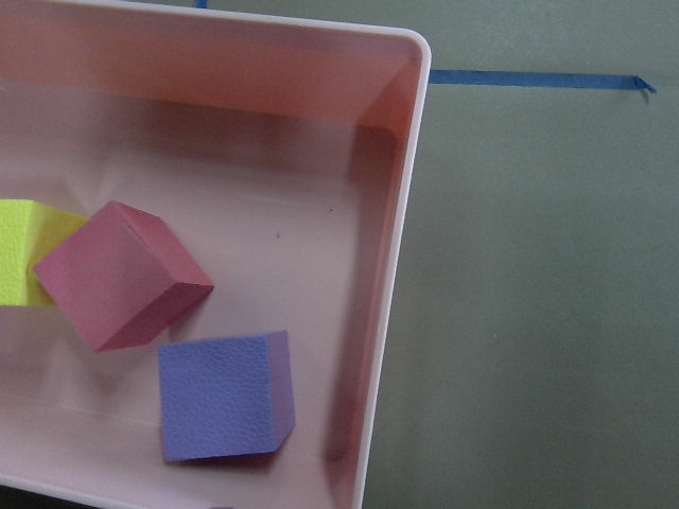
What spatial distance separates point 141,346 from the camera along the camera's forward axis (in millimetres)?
329

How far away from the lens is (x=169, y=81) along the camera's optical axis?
32.2 cm

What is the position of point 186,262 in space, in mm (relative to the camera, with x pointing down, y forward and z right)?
(6, 313, -98)

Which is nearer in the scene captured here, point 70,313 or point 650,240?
point 70,313

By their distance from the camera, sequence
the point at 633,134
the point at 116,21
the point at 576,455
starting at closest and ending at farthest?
the point at 116,21
the point at 576,455
the point at 633,134

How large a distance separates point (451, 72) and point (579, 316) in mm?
184

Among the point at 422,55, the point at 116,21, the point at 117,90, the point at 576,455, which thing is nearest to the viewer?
the point at 422,55

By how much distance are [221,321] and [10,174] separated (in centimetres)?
19.1

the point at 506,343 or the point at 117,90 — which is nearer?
the point at 506,343

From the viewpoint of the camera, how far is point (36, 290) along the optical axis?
11.29 inches

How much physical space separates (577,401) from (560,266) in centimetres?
8.5

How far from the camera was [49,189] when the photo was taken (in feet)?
1.143

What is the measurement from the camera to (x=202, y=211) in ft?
1.107

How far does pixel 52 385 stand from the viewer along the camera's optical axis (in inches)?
13.02

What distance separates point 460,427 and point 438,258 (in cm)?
10.8

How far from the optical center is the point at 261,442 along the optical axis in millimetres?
255

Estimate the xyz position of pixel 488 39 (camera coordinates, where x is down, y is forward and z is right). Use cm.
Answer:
(-14.8, 34.0, 10.2)

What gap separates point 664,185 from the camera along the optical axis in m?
0.319

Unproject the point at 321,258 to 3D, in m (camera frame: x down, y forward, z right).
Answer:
(0.004, 0.327, -0.013)

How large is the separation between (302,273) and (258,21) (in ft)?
0.504

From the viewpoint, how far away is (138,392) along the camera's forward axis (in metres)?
0.326

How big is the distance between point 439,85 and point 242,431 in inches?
10.01

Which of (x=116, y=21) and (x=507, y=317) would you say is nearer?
(x=116, y=21)
